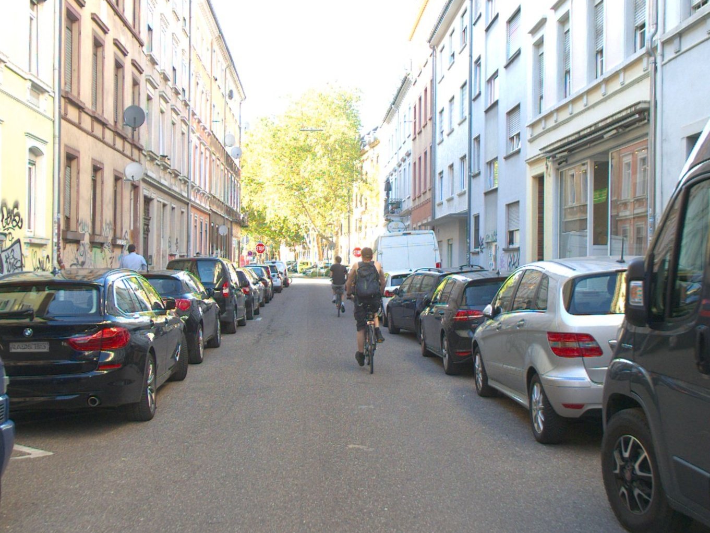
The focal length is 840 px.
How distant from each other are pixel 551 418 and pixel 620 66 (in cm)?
1062

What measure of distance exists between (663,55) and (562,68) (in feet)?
20.2

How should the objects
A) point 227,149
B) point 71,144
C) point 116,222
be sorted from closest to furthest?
1. point 71,144
2. point 116,222
3. point 227,149

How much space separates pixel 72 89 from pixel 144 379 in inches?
599

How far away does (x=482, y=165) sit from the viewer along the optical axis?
29.5 meters

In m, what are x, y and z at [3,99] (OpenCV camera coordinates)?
(-6.73, -3.04, 15.92)

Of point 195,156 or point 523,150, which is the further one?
point 195,156

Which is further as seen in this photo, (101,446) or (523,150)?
(523,150)

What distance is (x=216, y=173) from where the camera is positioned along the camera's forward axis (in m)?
52.0

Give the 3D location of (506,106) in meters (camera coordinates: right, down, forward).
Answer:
(4.63, -4.69, 26.00)

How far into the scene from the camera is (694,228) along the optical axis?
4.40 m

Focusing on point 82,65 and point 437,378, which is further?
point 82,65

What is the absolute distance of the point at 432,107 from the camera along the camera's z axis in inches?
1661

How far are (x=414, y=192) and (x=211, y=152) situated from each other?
12099 mm

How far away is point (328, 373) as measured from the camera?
1201 cm

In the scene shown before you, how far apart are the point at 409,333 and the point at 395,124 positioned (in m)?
41.7

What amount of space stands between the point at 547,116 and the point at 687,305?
58.0ft

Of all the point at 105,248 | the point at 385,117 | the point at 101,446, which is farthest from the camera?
the point at 385,117

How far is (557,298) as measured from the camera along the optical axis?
781 centimetres

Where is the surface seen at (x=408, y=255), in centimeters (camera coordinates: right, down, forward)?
(168, -33, 2640)

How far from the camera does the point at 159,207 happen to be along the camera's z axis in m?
32.5

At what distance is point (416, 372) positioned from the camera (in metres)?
12.5

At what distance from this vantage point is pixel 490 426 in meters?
8.28
